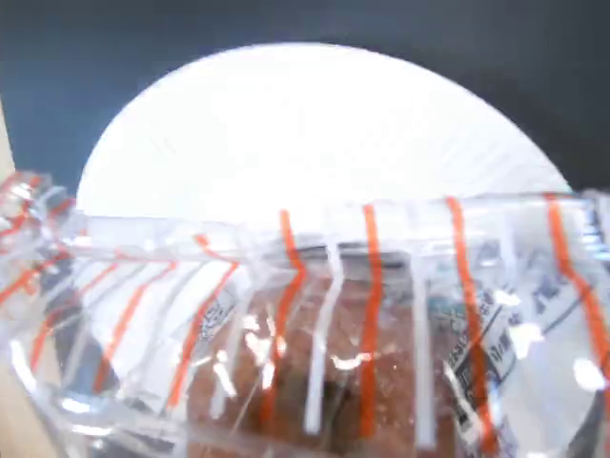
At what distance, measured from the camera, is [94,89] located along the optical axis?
16.1cm

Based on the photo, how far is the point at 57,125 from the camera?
17.6cm

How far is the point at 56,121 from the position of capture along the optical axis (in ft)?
0.575

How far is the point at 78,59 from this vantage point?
0.158 metres

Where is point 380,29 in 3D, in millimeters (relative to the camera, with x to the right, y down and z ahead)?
(36, -79, 118)

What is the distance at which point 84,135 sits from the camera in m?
0.174

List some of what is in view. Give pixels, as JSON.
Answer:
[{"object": "packet", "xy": [324, 334]}, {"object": "dish", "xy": [314, 133]}]

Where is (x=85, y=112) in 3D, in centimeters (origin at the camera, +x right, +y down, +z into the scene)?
(-9.7, -7.0, 16.8)

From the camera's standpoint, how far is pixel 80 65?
0.521 feet

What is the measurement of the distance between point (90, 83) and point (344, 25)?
122mm

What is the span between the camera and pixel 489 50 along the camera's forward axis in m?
0.111

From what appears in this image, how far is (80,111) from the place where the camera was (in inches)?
6.62
